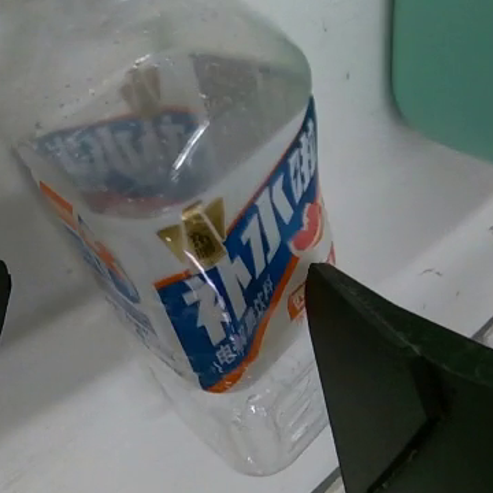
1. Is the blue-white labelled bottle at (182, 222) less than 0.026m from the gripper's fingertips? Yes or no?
no
